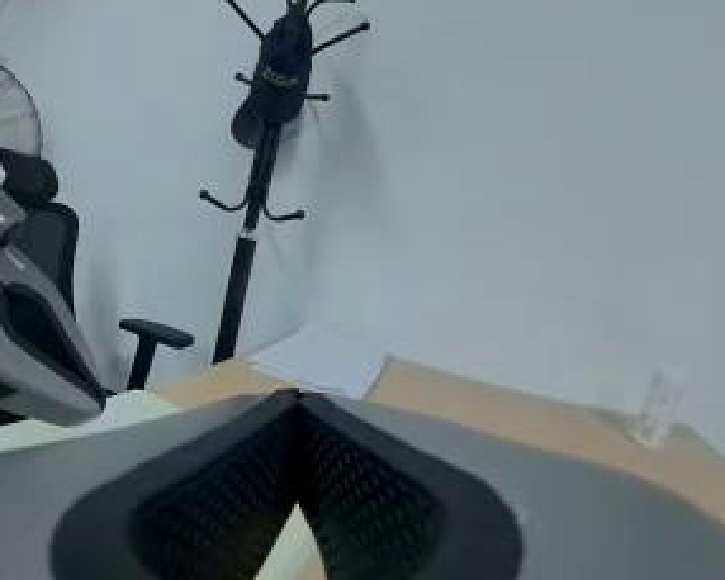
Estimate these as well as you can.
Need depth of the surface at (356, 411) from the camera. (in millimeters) 105
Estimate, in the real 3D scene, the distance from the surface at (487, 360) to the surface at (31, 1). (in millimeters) 2837
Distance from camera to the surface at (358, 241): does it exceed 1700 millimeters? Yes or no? no
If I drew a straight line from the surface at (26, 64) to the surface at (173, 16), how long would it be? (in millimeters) 1123
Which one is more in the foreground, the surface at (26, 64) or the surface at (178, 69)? surface at (178, 69)
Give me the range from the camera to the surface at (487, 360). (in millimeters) 919
